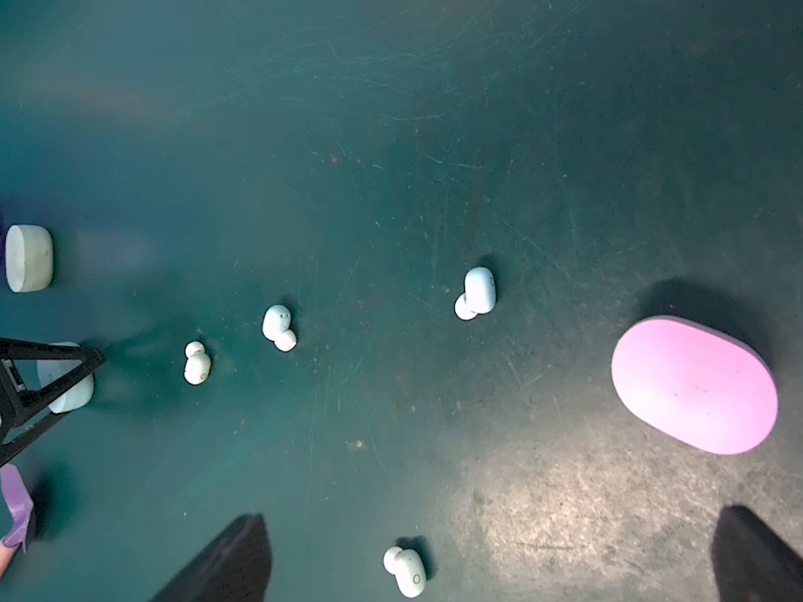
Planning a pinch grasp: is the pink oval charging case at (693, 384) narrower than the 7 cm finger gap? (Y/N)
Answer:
Y
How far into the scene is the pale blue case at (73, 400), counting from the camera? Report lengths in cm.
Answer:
42.9 cm
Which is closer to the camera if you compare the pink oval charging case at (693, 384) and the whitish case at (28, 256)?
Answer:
The pink oval charging case
